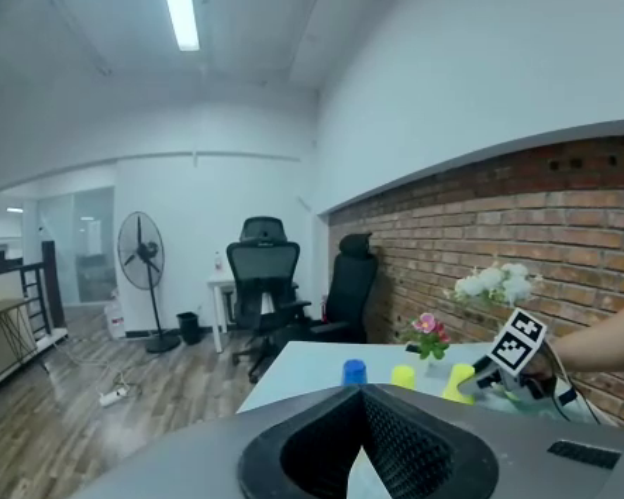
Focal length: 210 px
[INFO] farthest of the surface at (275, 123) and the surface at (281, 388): the surface at (275, 123)
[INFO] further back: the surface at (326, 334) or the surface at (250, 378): the surface at (250, 378)
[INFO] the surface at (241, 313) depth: 1.59 m
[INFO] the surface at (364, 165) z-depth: 1.44 m
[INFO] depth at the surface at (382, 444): 0.06 m
